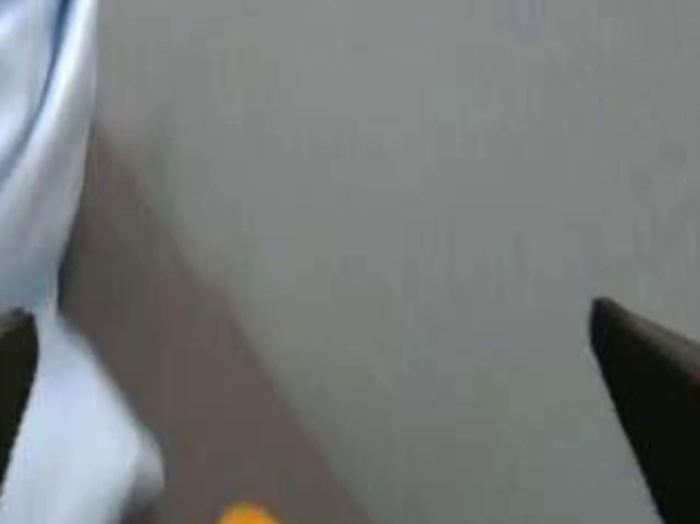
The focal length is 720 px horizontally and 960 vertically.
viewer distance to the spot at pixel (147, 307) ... 0.455 m
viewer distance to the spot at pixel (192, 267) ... 0.527 m
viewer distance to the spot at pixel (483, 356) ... 0.461 m
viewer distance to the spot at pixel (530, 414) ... 0.452 m
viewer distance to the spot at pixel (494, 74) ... 0.447 m
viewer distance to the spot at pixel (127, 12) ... 0.552 m
